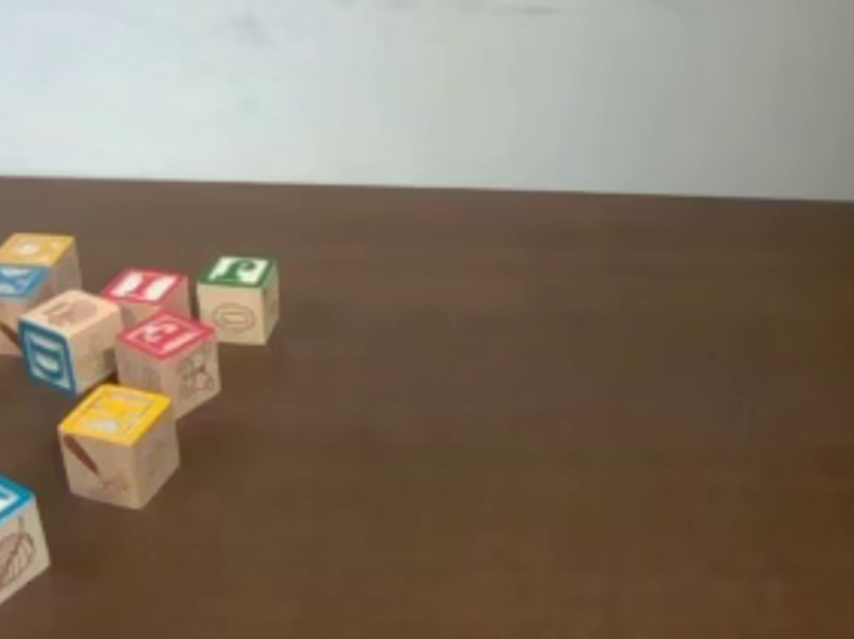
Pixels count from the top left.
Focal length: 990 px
the green-faced cube near column 237, row 289 grasp width - 3.5 centimetres
the green-faced cube near column 237, row 289 to the red-faced cube near column 171, row 361 dist - 6.0 centimetres
